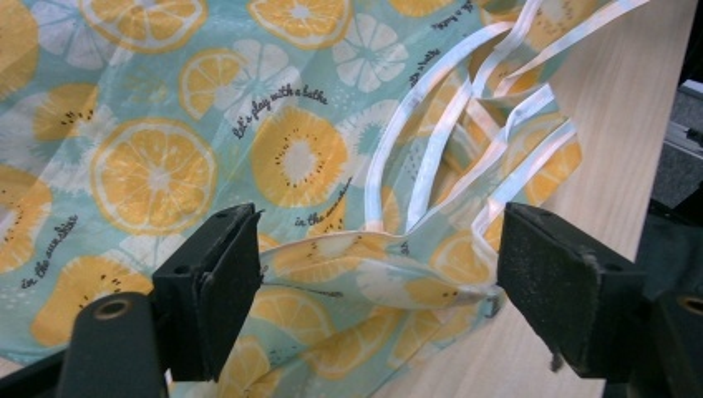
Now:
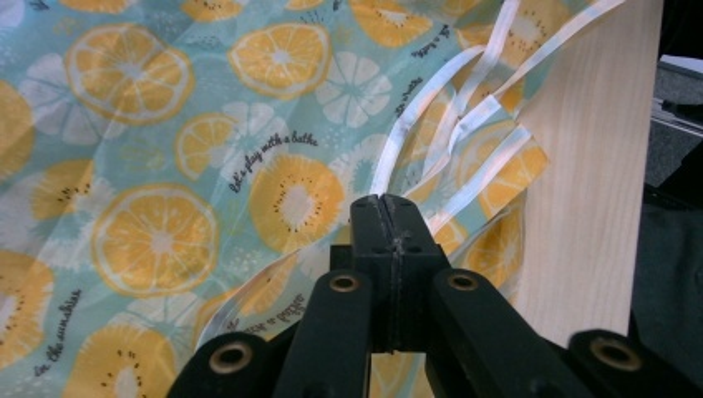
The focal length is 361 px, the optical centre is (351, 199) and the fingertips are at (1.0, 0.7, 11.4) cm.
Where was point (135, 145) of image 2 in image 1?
[139, 74]
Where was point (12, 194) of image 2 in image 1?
[15, 112]
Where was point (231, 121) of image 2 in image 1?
[241, 61]
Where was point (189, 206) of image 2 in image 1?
[190, 146]
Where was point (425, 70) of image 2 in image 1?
[443, 42]
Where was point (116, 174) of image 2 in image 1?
[119, 104]
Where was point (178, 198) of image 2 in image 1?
[179, 136]
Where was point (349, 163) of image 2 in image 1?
[355, 126]
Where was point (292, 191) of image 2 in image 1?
[296, 146]
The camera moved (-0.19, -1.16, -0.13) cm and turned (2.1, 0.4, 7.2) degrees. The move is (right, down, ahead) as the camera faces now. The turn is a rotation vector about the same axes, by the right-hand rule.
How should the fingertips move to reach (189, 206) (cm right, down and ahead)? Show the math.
In image 1: (190, 146)
Lens distortion: small
Without the rotation = (190, 146) rotated by (-2.1, -0.4, -7.2) degrees = (183, 180)
Parallax in y = 180 − 206 = -26 px
Pixels from centre = 180 − 199 = -19 px
Depth = (focal length × move down − pixels from centre × move ahead) ÷ parallax = (361 × (-1.16) − (-19) × (-0.13)) ÷ (-26) = (-418.76 − 2.47) ÷ (-26) = -421.23 ÷ (-26) = 16.2 cm
Right of the camera = (x − centre x) × depth ÷ focal length = (189 − 351) × 16.2 ÷ 361 = -7.3 cm
Down from the camera = (y − centre y) × depth ÷ focal length = (206 − 199) × 16.2 ÷ 361 = 0.3 cm
Offset = (right, down, depth) − fingertips = (-7.3, 0.3, 16.2) − (1.0, 0.7, 11.4) = (-8.3, -0.4, 4.8) cm
Would closing now pinch that exact spot? no
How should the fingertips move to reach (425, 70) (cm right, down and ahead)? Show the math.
In image 1: (443, 42)
Lens distortion: small
Without the rotation = (443, 42) rotated by (-2.1, -0.4, -7.2) degrees = (420, 48)
Parallax in y = 48 − 70 = -22 px
Pixels from centre = 48 − 199 = -151 px
Depth = (focal length × move down − pixels from centre × move ahead) ÷ parallax = (361 × (-1.16) − (-151) × (-0.13)) ÷ (-22) = (-418.76 − 19.63) ÷ (-22) = -438.39 ÷ (-22) = 19.9 cm
Right of the camera = (x − centre x) × depth ÷ focal length = (425 − 351) × 19.9 ÷ 361 = 4.1 cm
Down from the camera = (y − centre y) × depth ÷ focal length = (70 − 199) × 19.9 ÷ 361 = -7.1 cm
Offset = (right, down, depth) − fingertips = (4.1, -7.1, 19.9) − (1.0, 0.7, 11.4) = (3.1, -7.8, 8.5) cm
Would closing now pinch that exact spot? no
